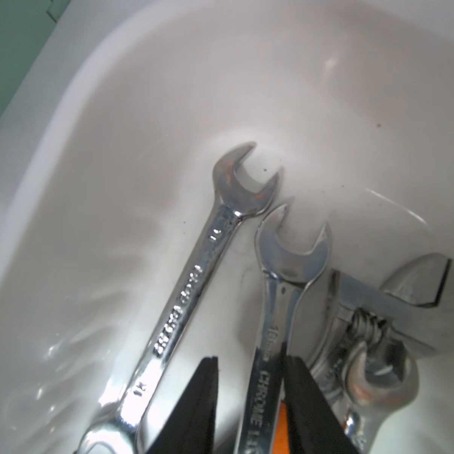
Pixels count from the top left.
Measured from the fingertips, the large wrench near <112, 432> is 7.1 centimeters away.
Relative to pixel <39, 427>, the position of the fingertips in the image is higher.
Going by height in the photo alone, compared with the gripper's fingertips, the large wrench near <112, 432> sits lower.
